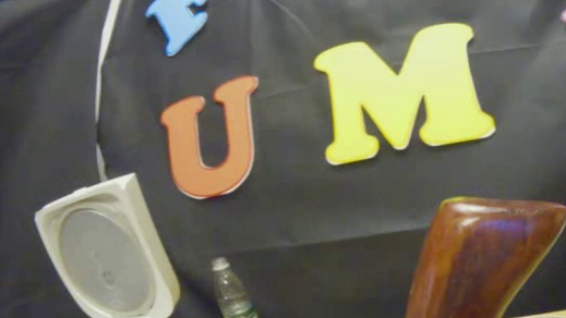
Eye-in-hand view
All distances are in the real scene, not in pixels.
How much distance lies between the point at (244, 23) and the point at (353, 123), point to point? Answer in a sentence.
They're about 455 millimeters apart.
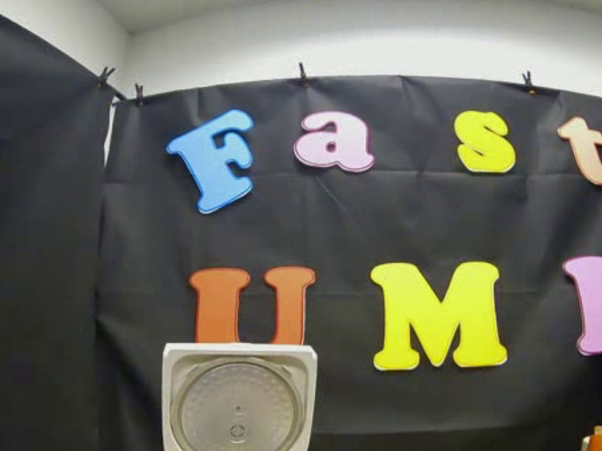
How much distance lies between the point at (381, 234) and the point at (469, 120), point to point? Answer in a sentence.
They're about 533 millimeters apart.
